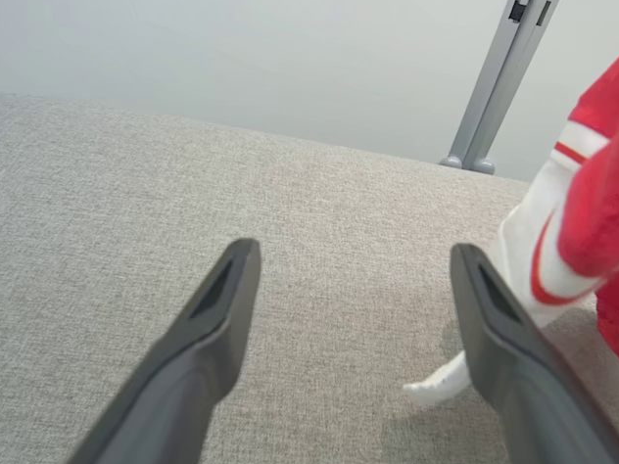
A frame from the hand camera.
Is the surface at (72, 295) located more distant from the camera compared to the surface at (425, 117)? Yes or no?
No.
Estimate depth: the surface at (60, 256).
About 26.6 centimeters.
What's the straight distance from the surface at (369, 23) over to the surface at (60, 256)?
It's about 52.9 centimeters.
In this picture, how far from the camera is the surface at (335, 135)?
74.7 centimeters from the camera.
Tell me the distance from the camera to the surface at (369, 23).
64.9 centimeters from the camera.
